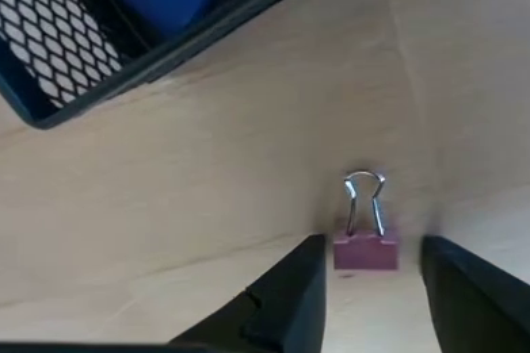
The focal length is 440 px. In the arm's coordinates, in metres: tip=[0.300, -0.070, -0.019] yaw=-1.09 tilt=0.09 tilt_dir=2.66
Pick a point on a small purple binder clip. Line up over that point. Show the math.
Small purple binder clip: at (365, 250)
Where the gripper would land: (365, 254)
Offset right in the picture: about 0.000 m
Offset up in the picture: about 0.008 m
Picture right, in the arm's axes = (cos(yaw), sin(yaw)) = (cos(-1.09), sin(-1.09)) = (0.462, -0.887)
Picture up, in the arm's axes = (-sin(yaw), cos(yaw)) = (0.887, 0.462)
Move = offset right * picture right + offset up * picture up = 0.000 * (0.462, -0.887) + 0.008 * (0.887, 0.462) = (0.007, 0.004) m
Target = tip + move = (0.300, -0.070) + (0.007, 0.004) = (0.307, -0.066) m
Distance to move = sqrt(0.007^2 + 0.004^2) = 0.008 m
Lined up before the move (within 0.02 m)? 0.008 < 0.02, so yes
